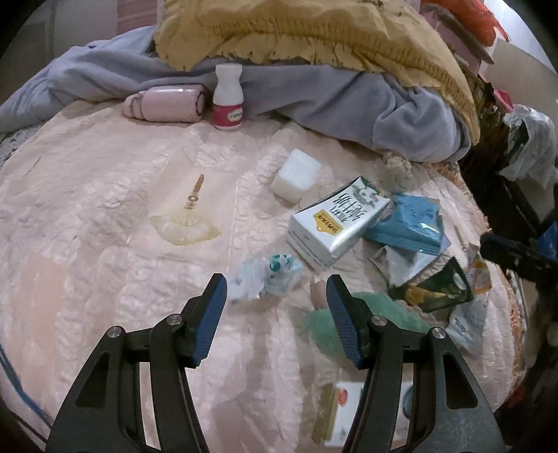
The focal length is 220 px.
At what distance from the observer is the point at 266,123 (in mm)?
325

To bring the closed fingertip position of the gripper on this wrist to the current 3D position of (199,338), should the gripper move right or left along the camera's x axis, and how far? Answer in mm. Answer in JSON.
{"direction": "left", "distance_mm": 30}

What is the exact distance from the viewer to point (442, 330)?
61 millimetres

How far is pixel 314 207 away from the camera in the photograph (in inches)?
7.58

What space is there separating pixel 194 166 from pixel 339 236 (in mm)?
196

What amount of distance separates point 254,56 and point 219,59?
0.056m

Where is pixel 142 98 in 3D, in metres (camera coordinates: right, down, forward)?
(-0.234, -0.226, 0.270)

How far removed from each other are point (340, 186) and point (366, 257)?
105 mm

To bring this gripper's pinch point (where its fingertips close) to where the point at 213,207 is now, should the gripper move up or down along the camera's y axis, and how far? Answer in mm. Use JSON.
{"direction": "up", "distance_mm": 56}

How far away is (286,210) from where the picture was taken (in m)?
0.236

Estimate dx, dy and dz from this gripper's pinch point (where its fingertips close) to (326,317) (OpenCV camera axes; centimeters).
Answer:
(3.7, 3.1, 1.5)

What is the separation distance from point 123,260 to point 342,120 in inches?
13.24

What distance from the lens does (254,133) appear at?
12.13 inches

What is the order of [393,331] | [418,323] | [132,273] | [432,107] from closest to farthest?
[393,331] → [418,323] → [132,273] → [432,107]

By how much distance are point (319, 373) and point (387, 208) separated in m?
0.188

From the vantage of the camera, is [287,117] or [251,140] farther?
[287,117]

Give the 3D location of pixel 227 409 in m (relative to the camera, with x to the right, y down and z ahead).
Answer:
(-0.034, 0.129, 0.109)

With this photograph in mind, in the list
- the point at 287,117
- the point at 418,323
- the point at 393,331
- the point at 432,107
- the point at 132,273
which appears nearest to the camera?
the point at 393,331

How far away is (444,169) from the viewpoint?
326 mm

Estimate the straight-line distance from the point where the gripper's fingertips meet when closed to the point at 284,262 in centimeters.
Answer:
2.6

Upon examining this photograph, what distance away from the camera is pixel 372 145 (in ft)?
0.946

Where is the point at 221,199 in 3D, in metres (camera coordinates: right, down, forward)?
(-0.060, -0.031, 0.231)

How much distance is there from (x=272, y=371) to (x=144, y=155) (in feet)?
0.890

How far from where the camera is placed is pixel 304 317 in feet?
0.551

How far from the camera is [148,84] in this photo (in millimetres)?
273

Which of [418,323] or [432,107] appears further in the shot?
[432,107]

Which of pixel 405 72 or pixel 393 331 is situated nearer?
pixel 393 331
